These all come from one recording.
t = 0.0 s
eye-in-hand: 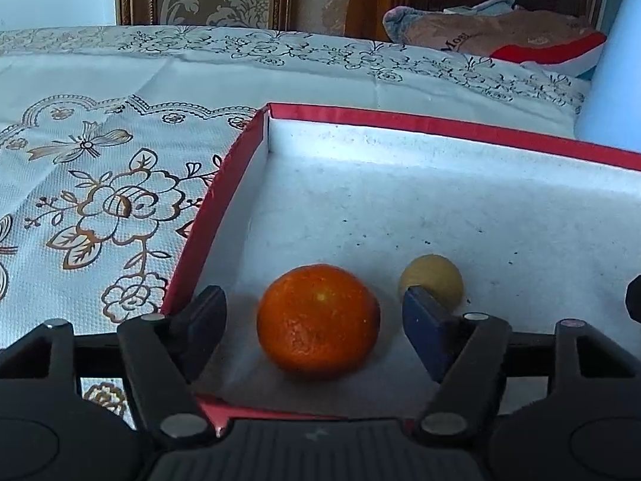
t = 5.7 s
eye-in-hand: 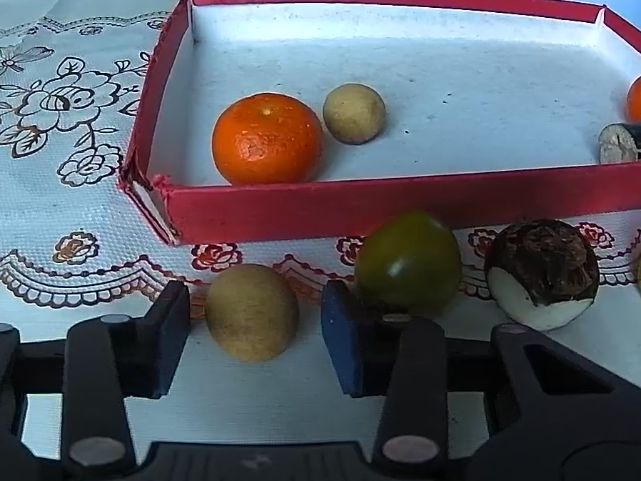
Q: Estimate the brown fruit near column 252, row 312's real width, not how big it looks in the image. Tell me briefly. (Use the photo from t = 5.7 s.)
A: Probably around 0.027 metres.
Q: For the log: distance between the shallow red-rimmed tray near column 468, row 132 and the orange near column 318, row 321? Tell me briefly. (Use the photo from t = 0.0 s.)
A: 0.180 metres
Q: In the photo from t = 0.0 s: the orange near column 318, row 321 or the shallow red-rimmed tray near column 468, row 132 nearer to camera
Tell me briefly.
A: The orange, it seems.
